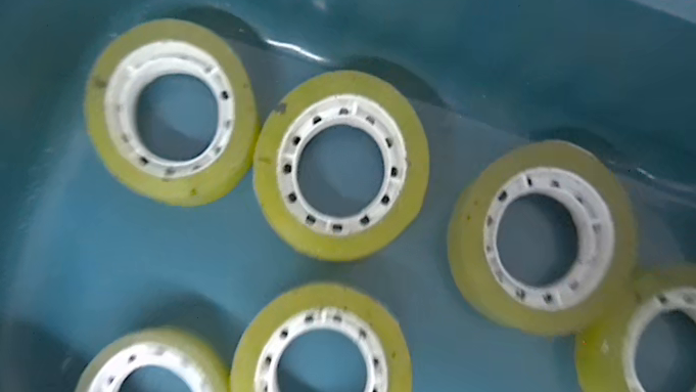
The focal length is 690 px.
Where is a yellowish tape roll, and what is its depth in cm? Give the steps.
Pixel: (164, 50)
Edges: (85, 112), (256, 112)
Span in the image = 256 - 85 = 171 px
Physical span ≈ 4.7 cm
Distance from the camera = focal length × physical span / span in the image = 690 × 4.7 / 171 = 19.0 cm
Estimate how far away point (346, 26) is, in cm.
19.9
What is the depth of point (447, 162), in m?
0.21
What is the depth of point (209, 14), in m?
0.21
